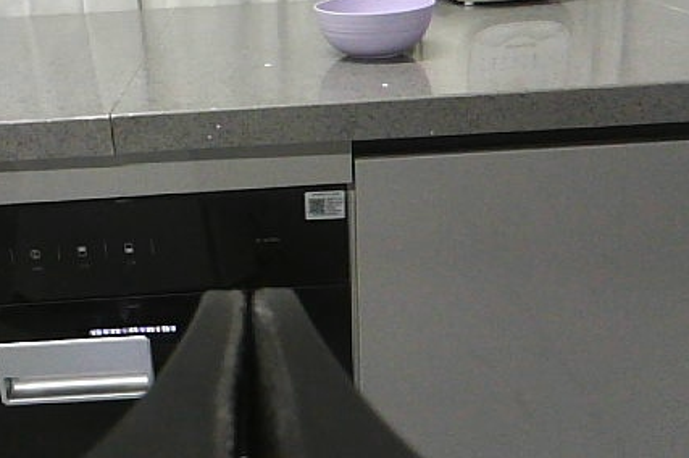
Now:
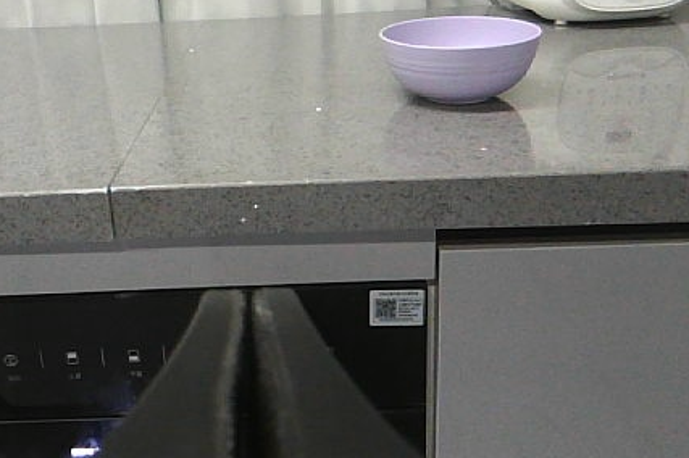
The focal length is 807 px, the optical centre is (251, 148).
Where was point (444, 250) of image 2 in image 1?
[358, 160]
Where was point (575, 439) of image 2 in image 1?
[461, 303]
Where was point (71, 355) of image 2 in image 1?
[81, 249]
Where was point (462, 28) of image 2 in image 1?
[378, 1]
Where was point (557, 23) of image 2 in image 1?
[466, 4]
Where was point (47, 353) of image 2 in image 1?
[63, 248]
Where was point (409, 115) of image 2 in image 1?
[335, 67]
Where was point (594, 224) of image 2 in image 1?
[465, 137]
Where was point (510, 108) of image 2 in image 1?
[412, 60]
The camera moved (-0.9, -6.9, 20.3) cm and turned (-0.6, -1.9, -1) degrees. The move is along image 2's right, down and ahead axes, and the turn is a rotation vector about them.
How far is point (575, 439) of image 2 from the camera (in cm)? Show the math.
In image 1: (461, 303)
Lens distortion: small
Corrected for the turn = (461, 303) rotated by (0.6, 1.9, 1) degrees = (487, 300)
Disparity in y = 300 − 439 = -139 px
Pixels from centre = 300 − 148 = 152 px
Depth = (focal length × move down − pixels from centre × move ahead) ÷ disparity = (807 × (-6.9) − 152 × 20.3) ÷ (-139) = (-5568.3 − 3085.6) ÷ (-139) = -8653.9 ÷ (-139) = 62.3 cm
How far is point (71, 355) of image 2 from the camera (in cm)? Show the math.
In image 1: (81, 249)
Lens distortion: small
Corrected for the turn = (81, 249) rotated by (0.6, 1.9, 1) degrees = (107, 237)
Disparity in y = 237 − 355 = -118 px
Pixels from centre = 237 − 148 = 89 px
Depth = (focal length × move down − pixels from centre × move ahead) ÷ disparity = (807 × (-6.9) − 89 × 20.3) ÷ (-118) = (-5568.3 − 1806.7) ÷ (-118) = -7375 ÷ (-118) = 62.5 cm
